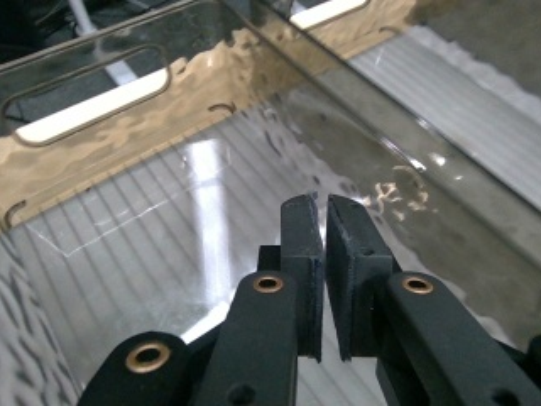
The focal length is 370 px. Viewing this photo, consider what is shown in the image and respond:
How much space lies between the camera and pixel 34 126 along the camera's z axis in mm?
189

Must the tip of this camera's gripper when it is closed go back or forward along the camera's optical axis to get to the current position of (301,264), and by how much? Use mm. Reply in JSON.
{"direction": "back", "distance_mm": 36}

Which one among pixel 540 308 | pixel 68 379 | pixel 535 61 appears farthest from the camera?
pixel 535 61

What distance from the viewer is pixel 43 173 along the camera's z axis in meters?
0.208

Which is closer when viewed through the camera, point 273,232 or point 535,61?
point 273,232

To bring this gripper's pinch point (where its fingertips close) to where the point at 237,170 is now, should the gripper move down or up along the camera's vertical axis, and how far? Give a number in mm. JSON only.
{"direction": "up", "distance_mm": 28}

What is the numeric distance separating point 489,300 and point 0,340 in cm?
17.8

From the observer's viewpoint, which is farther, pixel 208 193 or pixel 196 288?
pixel 208 193

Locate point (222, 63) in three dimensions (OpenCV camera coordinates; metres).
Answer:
(-0.029, -0.085, 0.226)

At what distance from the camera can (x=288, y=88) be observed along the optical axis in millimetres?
184

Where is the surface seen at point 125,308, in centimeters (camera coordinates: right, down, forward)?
(-7.1, 5.2, 18.5)

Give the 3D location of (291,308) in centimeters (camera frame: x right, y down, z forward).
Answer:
(0.4, 1.9, 6.5)

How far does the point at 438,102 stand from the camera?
0.264 meters

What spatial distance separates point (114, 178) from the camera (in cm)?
22.5

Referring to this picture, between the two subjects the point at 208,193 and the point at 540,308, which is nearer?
the point at 540,308

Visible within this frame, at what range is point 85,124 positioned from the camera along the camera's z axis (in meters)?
0.204

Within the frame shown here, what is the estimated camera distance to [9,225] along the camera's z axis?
205 mm

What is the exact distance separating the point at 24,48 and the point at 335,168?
1.275m

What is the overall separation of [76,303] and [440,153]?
0.184 meters

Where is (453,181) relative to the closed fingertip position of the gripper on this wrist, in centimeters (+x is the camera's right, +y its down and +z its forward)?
(6.0, -1.6, 3.4)

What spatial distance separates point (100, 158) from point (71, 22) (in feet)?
4.868

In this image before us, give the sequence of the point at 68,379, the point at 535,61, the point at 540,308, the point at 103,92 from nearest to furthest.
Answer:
the point at 540,308
the point at 68,379
the point at 103,92
the point at 535,61

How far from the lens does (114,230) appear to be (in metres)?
0.207

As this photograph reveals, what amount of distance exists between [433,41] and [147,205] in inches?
10.15

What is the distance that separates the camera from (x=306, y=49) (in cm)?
18.0

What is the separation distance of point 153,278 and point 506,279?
0.160 metres

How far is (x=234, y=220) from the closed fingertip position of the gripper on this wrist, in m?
0.104
